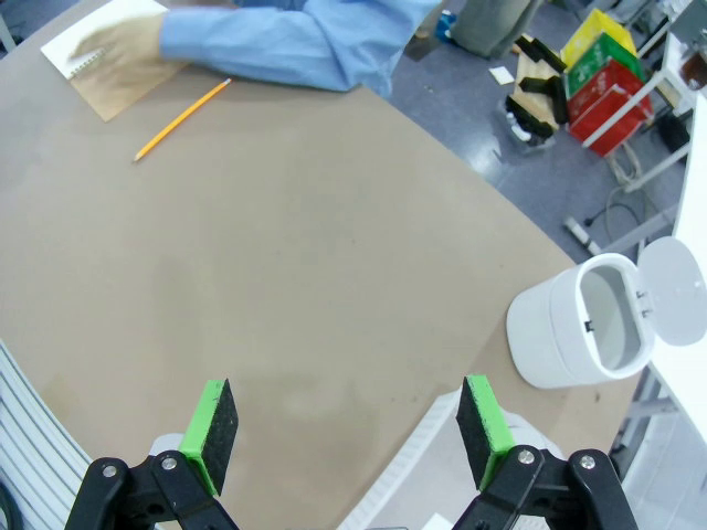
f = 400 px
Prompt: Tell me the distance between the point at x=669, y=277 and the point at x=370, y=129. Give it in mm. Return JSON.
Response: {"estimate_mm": 416}

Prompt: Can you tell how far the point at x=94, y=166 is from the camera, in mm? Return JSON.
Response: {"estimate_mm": 431}

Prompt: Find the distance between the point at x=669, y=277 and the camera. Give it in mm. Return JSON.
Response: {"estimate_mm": 321}

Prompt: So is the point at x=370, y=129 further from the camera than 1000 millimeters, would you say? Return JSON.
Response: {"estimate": false}

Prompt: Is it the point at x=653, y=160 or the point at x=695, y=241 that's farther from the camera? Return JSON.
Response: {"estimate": "point at x=653, y=160"}

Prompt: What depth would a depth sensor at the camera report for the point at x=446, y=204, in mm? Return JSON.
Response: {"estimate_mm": 512}

